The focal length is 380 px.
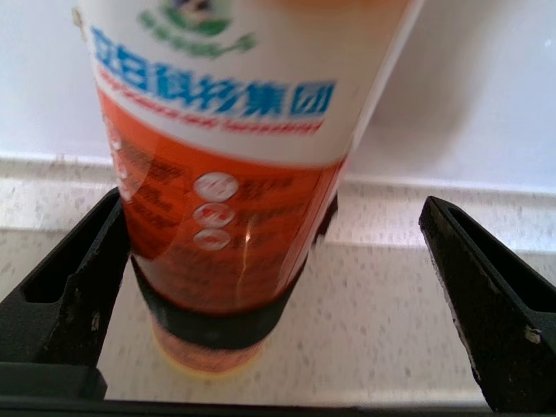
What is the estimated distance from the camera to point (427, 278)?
22.9cm

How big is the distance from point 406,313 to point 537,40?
140 mm

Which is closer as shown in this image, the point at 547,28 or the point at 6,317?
the point at 6,317

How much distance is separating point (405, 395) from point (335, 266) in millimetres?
73

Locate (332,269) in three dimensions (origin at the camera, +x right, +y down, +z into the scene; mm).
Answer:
(31, 35, 221)

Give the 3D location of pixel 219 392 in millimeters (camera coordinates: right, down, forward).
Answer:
(-27, 83, 167)

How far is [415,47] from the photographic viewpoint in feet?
0.520

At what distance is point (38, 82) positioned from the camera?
0.153 m

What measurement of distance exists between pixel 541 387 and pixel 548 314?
14 millimetres

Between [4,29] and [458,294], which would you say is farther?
[4,29]

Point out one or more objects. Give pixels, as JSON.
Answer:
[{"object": "detergent bottle", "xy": [217, 231]}]

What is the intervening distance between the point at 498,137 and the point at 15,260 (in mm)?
256

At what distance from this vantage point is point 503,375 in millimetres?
83

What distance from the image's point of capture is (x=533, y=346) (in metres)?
0.075

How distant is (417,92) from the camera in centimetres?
17.6

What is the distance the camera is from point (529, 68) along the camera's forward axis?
0.562 feet

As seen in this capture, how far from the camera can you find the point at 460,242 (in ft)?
0.331

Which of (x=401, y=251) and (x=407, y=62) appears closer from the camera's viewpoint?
(x=407, y=62)
